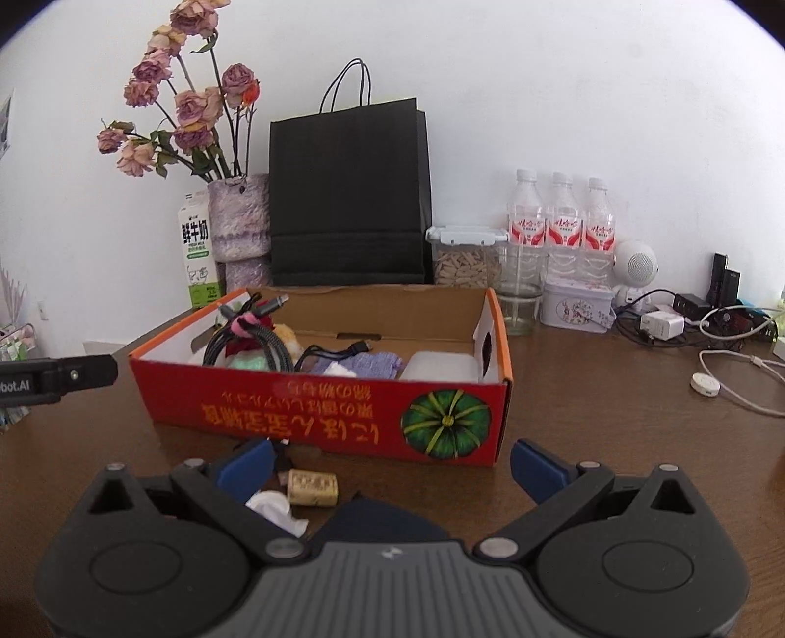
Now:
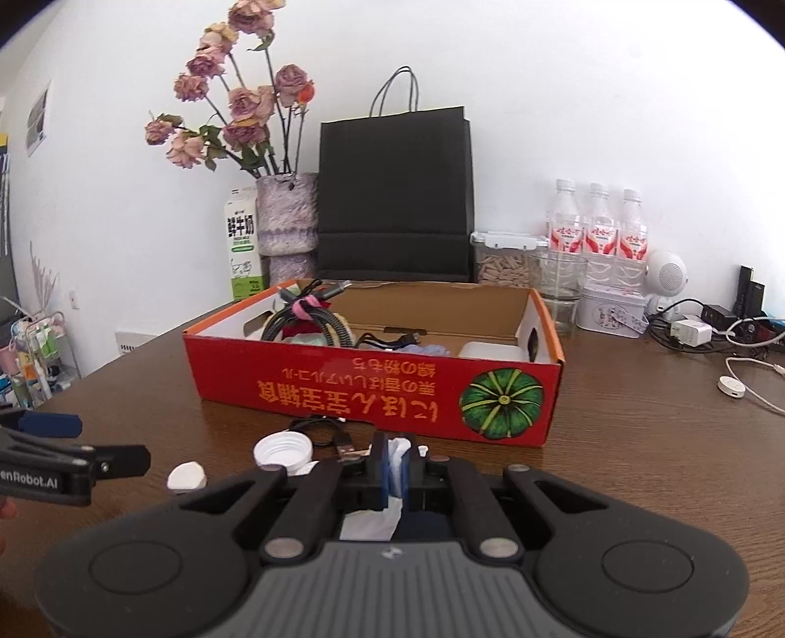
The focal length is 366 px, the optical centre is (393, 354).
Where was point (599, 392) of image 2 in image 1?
[560, 398]
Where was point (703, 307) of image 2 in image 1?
[675, 297]
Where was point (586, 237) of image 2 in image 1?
[548, 229]
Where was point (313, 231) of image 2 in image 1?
[266, 234]
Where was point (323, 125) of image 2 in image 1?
[272, 124]
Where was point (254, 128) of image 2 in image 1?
[201, 132]
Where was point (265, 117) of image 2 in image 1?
[212, 119]
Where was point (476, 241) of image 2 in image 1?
[431, 238]
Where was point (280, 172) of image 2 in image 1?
[230, 175]
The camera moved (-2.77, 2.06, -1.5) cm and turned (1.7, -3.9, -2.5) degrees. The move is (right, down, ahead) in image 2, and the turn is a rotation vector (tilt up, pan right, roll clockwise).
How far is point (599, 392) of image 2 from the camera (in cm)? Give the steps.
Match in image 1: (560, 398)
Lens distortion: too large to triangulate
Depth by eye ~ 32.7 cm
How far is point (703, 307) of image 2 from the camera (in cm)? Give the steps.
Match in image 1: (675, 297)
Lens distortion: too large to triangulate
Depth by eye ~ 49.9 cm
